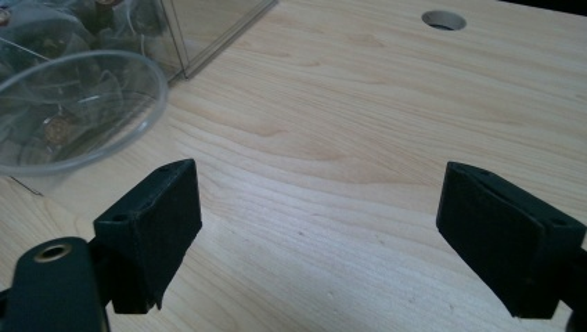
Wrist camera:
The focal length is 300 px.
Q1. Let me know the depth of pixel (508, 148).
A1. 0.223 metres

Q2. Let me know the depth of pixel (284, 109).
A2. 0.249 metres

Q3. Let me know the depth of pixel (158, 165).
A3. 0.214 metres

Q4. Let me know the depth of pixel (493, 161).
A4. 0.215 metres

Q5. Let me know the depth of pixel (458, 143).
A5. 0.226 metres

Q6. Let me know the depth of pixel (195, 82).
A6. 0.274 metres

